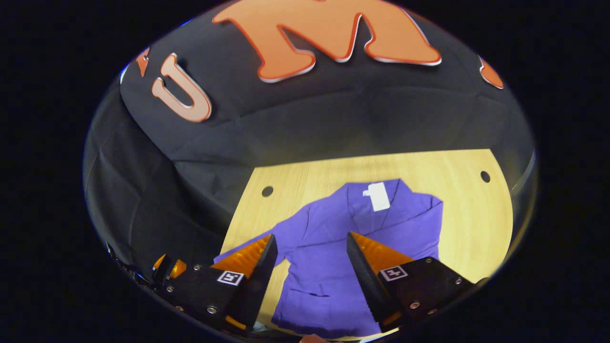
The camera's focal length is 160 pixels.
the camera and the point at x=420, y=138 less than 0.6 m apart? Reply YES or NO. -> YES
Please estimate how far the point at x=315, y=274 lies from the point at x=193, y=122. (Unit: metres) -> 0.636 m
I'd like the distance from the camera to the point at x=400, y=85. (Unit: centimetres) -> About 21.1 cm.
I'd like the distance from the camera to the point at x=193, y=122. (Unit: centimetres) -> Around 38.3 cm.
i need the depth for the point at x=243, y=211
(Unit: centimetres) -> About 57.1 cm.
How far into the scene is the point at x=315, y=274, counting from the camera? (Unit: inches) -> That's 11.9 in.
